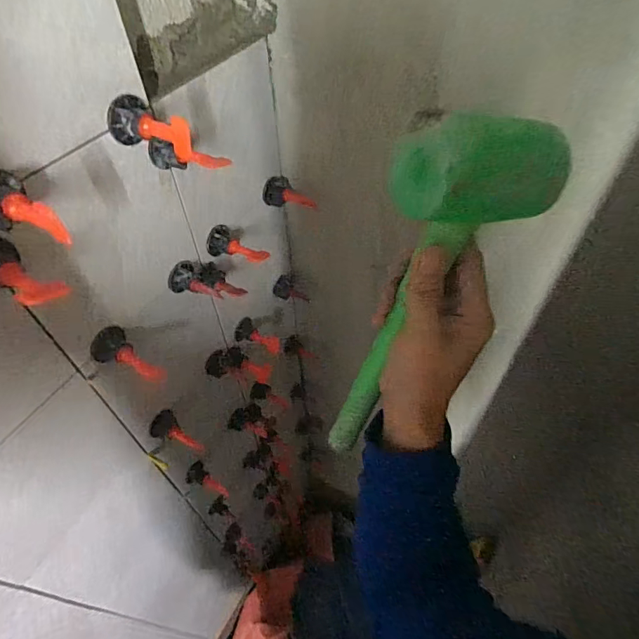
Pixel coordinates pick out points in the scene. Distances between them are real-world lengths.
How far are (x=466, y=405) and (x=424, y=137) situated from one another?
0.529 metres

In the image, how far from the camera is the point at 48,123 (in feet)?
0.858

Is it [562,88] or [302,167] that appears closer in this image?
[562,88]

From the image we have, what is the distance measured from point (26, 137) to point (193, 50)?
177 millimetres

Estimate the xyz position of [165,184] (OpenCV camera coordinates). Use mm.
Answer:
(-127, -111, 360)

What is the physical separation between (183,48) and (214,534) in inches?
28.07

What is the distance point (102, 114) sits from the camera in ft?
0.949

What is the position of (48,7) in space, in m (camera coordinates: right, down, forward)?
(-0.147, -0.170, 0.238)

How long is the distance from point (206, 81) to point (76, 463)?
35.1 cm

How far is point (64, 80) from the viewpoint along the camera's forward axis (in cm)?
26.1

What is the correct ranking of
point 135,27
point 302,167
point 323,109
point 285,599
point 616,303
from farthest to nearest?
1. point 285,599
2. point 302,167
3. point 323,109
4. point 616,303
5. point 135,27

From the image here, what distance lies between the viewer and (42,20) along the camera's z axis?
237mm

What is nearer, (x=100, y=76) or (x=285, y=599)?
(x=100, y=76)

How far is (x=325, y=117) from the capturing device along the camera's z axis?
0.434 metres

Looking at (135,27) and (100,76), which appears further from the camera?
(135,27)

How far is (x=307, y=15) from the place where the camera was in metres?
0.374

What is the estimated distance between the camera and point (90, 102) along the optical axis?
28.0 centimetres

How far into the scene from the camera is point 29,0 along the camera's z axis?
0.228 metres

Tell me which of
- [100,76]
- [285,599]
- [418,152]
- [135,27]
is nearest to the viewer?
[418,152]

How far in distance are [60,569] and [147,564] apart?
18.4cm

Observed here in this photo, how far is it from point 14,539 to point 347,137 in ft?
1.525

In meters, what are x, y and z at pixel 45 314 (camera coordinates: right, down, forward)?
(-0.195, -0.003, 0.311)

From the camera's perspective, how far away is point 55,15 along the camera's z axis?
0.795 feet
